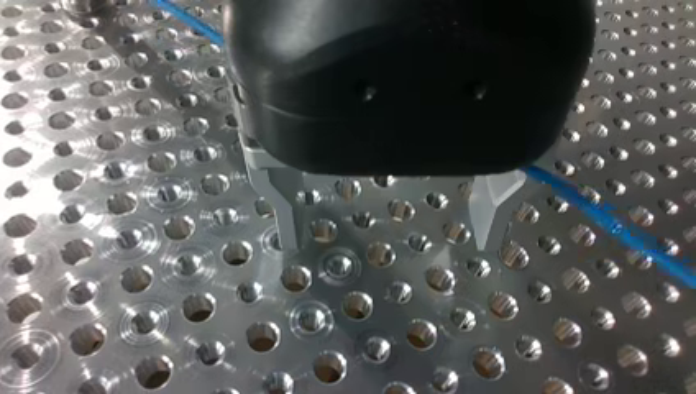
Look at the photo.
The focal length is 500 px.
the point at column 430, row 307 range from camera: 15.1 centimeters
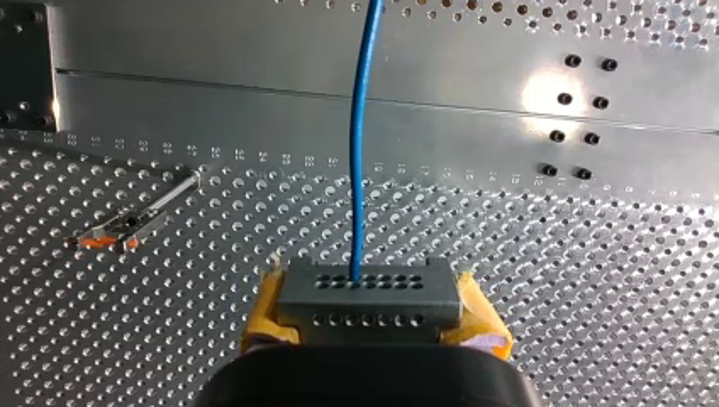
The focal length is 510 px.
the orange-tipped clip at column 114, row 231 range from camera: 30.3 centimeters
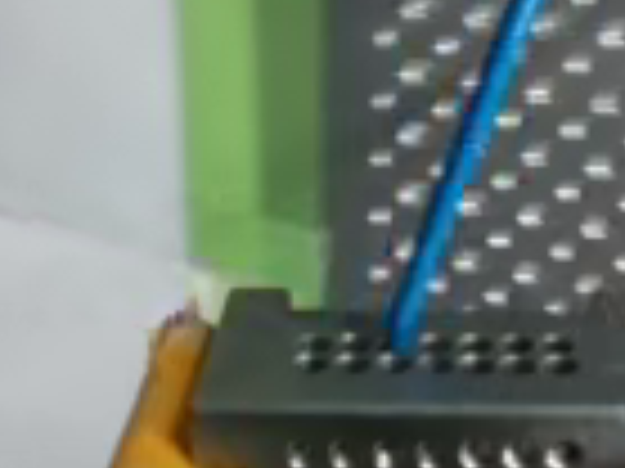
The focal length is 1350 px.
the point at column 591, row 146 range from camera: 38.7 centimeters
